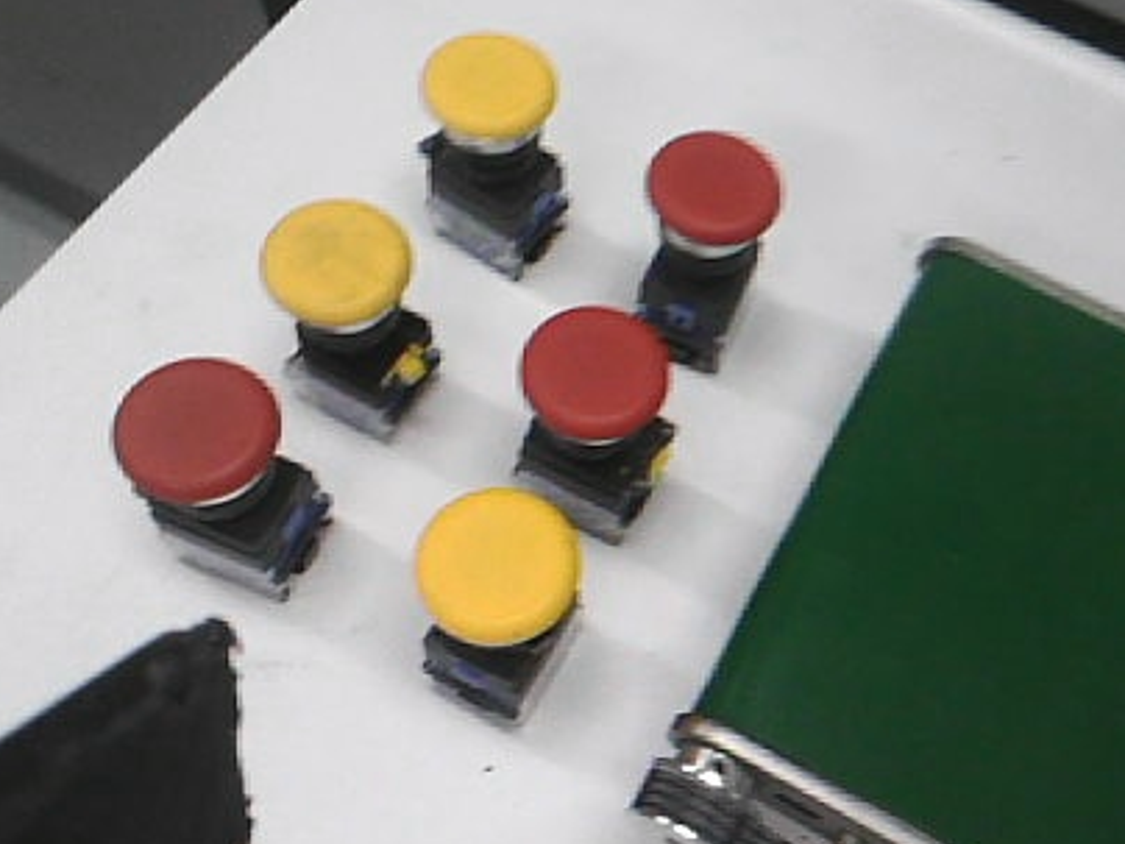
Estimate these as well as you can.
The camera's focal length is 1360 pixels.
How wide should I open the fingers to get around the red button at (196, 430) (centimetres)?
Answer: 3.8
